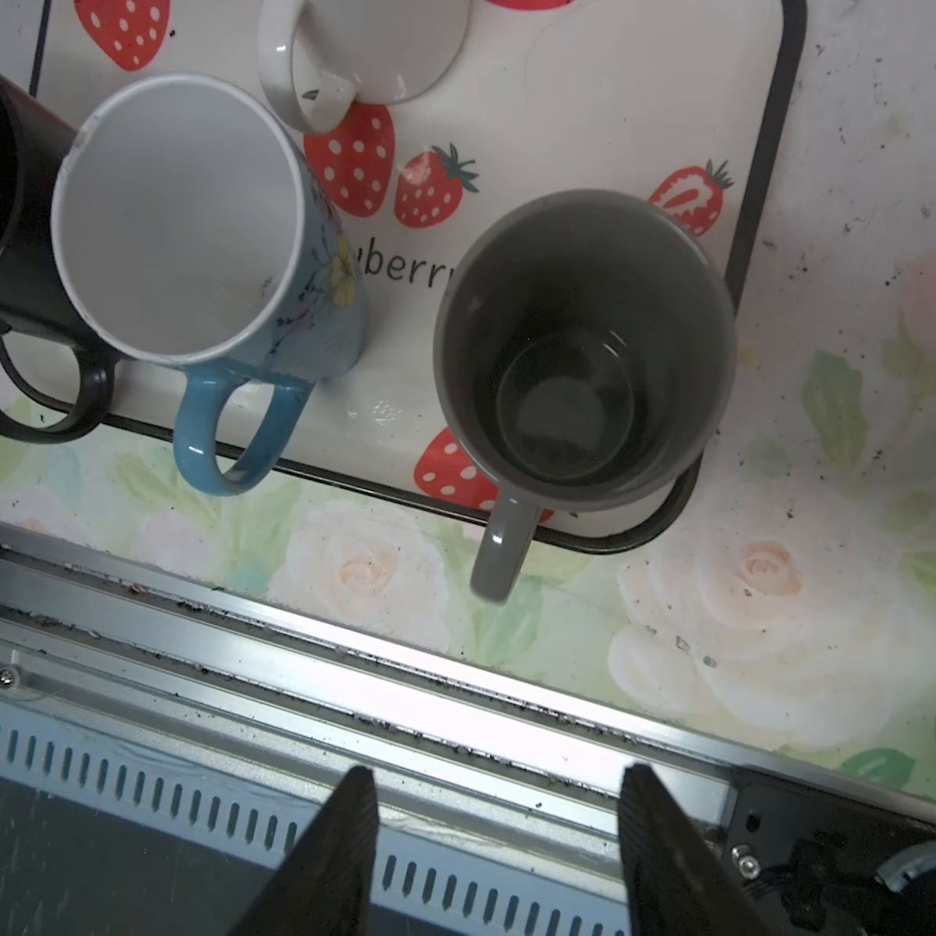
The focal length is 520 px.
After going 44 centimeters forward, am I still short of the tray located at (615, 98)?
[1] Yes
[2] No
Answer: [2] No
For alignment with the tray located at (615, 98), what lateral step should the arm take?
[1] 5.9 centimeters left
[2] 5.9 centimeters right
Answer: [2] 5.9 centimeters right
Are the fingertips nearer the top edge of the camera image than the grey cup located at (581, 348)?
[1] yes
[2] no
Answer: [2] no
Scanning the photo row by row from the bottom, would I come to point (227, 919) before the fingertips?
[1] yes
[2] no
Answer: [1] yes
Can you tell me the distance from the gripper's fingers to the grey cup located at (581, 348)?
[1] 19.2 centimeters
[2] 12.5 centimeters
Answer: [1] 19.2 centimeters
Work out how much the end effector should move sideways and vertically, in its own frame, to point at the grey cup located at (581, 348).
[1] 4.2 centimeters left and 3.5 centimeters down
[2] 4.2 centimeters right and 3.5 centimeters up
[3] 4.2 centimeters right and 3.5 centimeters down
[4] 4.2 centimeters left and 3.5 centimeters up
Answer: [2] 4.2 centimeters right and 3.5 centimeters up
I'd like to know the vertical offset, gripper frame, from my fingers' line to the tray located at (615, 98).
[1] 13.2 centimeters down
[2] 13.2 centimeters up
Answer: [2] 13.2 centimeters up
